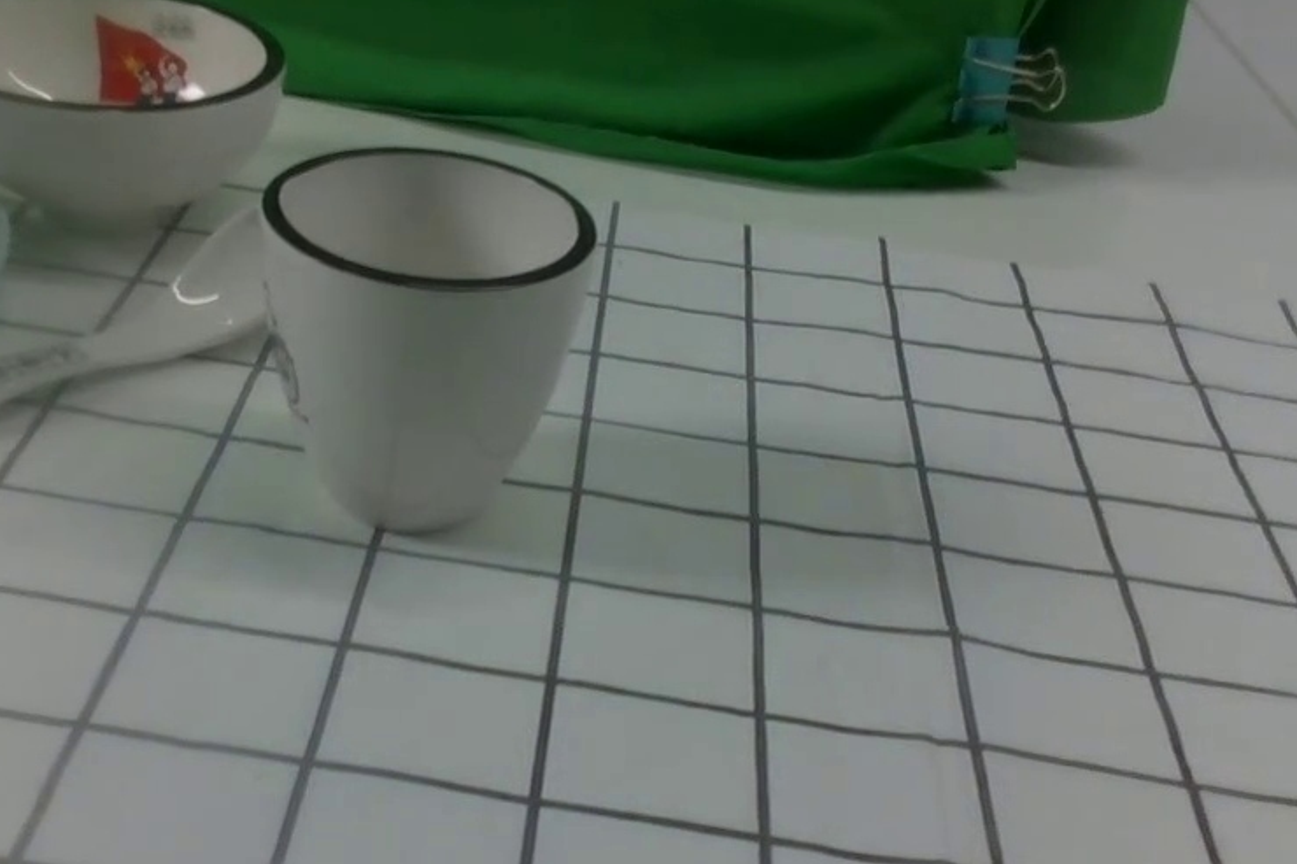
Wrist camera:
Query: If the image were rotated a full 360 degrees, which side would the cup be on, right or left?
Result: left
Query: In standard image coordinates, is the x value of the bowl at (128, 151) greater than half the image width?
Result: no
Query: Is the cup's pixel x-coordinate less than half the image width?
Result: yes
